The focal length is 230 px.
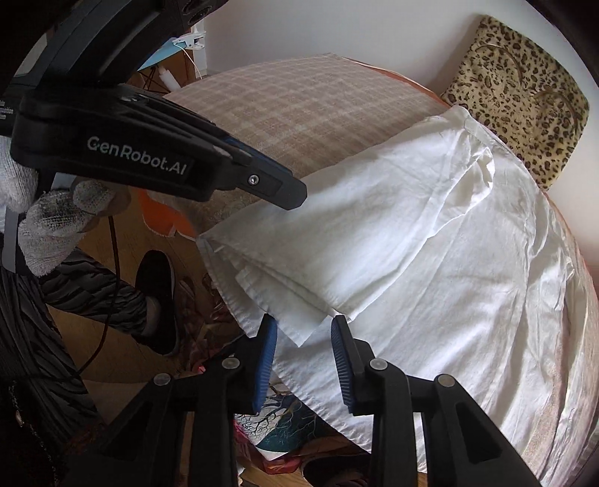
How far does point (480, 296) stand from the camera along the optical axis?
5.40 inches

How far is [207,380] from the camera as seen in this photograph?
64mm

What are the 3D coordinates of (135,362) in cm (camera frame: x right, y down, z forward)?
(-53.8, 32.9, 55.1)

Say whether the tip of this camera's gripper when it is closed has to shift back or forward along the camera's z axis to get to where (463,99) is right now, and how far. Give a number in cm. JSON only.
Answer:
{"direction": "forward", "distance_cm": 23.7}

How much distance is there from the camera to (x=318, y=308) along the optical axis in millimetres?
119

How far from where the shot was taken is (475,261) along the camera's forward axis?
0.493ft

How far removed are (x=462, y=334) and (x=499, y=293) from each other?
60 mm

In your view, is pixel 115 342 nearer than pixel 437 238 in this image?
No

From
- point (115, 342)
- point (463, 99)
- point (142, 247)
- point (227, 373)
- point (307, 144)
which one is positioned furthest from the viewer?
point (142, 247)

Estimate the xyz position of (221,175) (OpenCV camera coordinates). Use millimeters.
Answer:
(-32, -34, 84)

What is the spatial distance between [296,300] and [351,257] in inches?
1.49

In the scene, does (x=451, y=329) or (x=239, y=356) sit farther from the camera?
(x=451, y=329)

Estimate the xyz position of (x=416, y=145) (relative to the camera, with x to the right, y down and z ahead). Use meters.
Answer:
(0.105, -0.105, 0.173)

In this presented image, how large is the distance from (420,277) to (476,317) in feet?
0.193

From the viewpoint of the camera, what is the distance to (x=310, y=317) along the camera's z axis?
0.387 feet

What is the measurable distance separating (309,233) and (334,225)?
0.015 meters

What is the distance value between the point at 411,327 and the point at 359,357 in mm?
71

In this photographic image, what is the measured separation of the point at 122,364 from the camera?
21.37 inches

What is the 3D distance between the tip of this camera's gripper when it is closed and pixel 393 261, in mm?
66

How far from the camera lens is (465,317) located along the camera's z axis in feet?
0.432

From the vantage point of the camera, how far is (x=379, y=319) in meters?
0.133

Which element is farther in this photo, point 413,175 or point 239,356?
point 413,175

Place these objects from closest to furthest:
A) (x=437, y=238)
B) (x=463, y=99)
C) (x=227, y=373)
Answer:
(x=227, y=373) < (x=437, y=238) < (x=463, y=99)

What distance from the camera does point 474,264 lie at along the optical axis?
14.9 centimetres

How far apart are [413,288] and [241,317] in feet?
0.358

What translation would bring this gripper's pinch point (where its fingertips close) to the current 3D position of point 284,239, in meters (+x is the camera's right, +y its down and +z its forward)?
(-0.011, -0.049, 0.000)

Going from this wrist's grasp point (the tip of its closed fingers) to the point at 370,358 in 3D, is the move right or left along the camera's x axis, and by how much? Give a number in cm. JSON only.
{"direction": "right", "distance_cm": 2.6}
